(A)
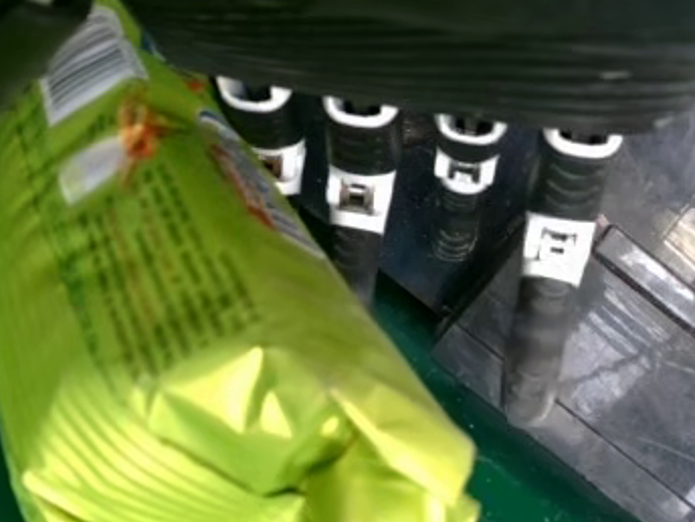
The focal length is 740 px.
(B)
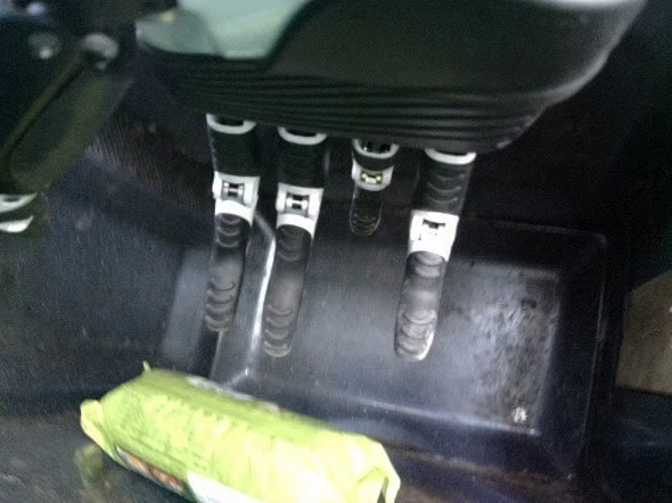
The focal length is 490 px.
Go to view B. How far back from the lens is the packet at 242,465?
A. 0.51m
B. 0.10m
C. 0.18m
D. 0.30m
C
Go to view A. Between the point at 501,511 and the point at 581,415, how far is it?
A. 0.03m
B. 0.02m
A
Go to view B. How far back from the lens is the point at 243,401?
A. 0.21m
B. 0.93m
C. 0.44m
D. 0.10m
A
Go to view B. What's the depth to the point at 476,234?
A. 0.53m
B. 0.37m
B
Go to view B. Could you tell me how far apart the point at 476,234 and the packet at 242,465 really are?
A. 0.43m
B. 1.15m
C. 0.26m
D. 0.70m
C
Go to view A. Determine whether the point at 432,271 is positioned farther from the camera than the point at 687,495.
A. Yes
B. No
A
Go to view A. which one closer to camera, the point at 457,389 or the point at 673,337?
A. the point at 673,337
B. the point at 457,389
A
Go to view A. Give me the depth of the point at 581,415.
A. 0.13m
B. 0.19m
B
